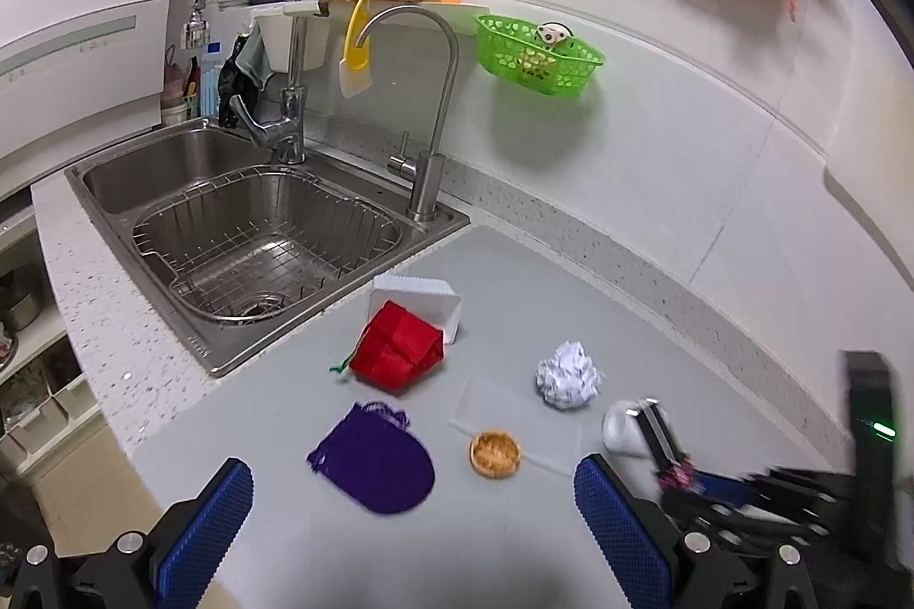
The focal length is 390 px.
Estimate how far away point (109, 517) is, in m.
0.810
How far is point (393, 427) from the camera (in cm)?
26.8
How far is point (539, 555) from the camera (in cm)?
22.6
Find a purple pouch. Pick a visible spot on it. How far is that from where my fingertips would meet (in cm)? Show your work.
Where the fingertips would meet: pixel (410, 454), depth ≈ 13.1 cm
Purple pouch: pixel (370, 455), depth ≈ 25.0 cm
Ahead = object depth - fingertip depth = 25.0 - 13.1 = 11.9 cm
Right of the fingertips ≈ -2.6 cm
Down from the fingertips ≈ 3.3 cm
Total distance = sqrt(ahead^2 + right^2 + down^2) = sqrt(11.9^2 + (-2.6)^2 + 3.3^2) = 12.6 cm
